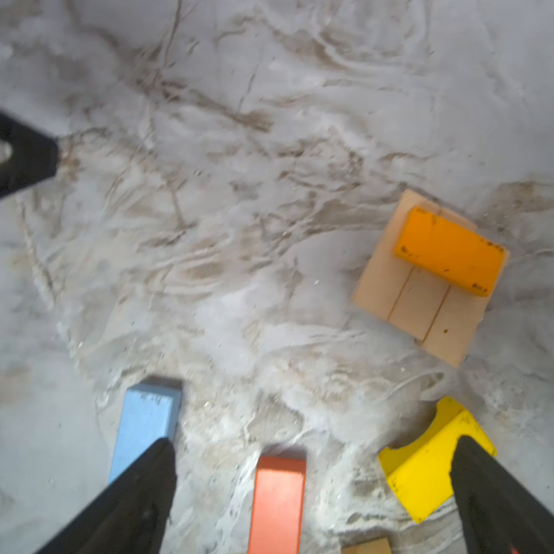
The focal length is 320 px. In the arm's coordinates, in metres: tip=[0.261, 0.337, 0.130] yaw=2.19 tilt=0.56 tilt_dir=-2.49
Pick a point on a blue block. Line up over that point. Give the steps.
Blue block: pixel (151, 407)
Going straight down, the gripper lands at: (314, 375)
Error right in the picture ≈ -0.096 m
Error up in the picture ≈ -0.014 m
Picture right, in the arm's axes = (cos(yaw), sin(yaw)) = (cos(2.19), sin(2.19)) = (-0.580, 0.814)
Picture up, in the arm's axes = (-sin(yaw), cos(yaw)) = (-0.814, -0.580)
Move = error right * picture right + error up * picture up = -0.096 * (-0.580, 0.814) + (-0.014) * (-0.814, -0.580) = (0.067, -0.070) m
New position = tip + move = (0.261, 0.337) + (0.067, -0.070) = (0.328, 0.267) m
Distance to move = sqrt(0.067^2 + (-0.070)^2) = 0.097 m
Lined up already (within 0.02 m)? 0.097 >= 0.02, so no
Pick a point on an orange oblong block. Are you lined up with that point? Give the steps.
Orange oblong block: pixel (444, 248)
Going straight down, the gripper lands at: (314, 375)
Error right in the picture ≈ 0.075 m
Error up in the picture ≈ 0.072 m
Picture right, in the arm's axes = (cos(yaw), sin(yaw)) = (cos(2.19), sin(2.19)) = (-0.580, 0.814)
Picture up, in the arm's axes = (-sin(yaw), cos(yaw)) = (-0.814, -0.580)
Move = error right * picture right + error up * picture up = 0.075 * (-0.580, 0.814) + 0.072 * (-0.814, -0.580) = (-0.102, 0.019) m
New position = tip + move = (0.261, 0.337) + (-0.102, 0.019) = (0.159, 0.356) m
Distance to move = sqrt((-0.102)^2 + 0.019^2) = 0.104 m
Lined up (within 0.02 m)? 0.104 >= 0.02, so no
